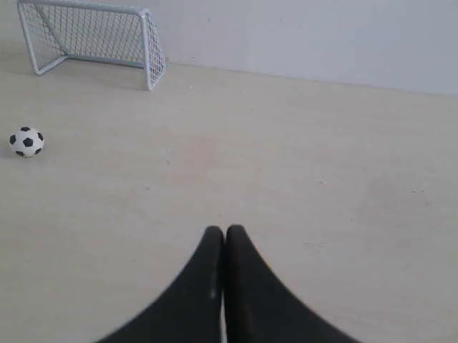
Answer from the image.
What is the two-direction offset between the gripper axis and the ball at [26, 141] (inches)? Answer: Left by 8.9 in and down by 2.1 in.
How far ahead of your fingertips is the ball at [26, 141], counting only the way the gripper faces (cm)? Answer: About 28.7 cm.
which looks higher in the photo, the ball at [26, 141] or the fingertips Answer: The ball at [26, 141].
